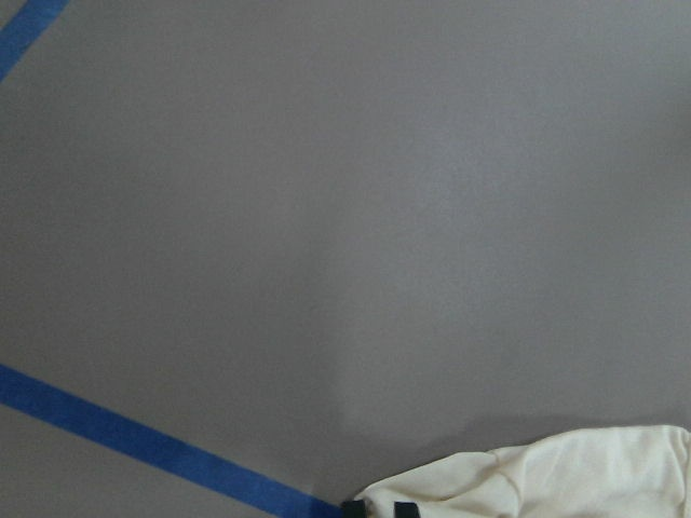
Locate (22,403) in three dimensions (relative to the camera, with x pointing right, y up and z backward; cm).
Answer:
(-9.6, -4.2, -14.8)

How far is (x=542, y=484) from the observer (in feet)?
0.662

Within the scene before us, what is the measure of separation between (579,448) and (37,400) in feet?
0.671

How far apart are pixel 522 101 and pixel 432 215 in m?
0.085

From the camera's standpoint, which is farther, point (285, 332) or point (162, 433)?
point (285, 332)

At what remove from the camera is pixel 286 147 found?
0.645 ft

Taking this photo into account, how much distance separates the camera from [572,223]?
24.4 cm

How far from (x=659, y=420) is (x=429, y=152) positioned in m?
0.167

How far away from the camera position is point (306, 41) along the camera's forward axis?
0.210m

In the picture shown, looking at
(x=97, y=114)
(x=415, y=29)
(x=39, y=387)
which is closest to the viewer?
(x=39, y=387)

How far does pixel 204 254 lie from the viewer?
0.176m

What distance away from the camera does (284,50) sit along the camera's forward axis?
0.206 m

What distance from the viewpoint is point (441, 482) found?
0.189m

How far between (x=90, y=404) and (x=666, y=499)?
0.793 ft

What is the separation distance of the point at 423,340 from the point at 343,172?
75 millimetres

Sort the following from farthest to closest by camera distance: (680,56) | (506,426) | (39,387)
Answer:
(680,56), (506,426), (39,387)

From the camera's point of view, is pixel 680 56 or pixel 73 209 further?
pixel 680 56

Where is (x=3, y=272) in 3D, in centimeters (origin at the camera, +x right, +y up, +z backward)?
(-10.4, -0.3, -15.3)

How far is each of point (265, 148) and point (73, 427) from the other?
0.115 meters

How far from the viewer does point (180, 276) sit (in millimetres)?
171

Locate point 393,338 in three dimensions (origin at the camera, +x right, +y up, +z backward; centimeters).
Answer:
(1.9, -3.0, -19.6)

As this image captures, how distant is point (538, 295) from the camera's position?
0.227 metres

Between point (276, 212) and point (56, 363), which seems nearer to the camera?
point (56, 363)
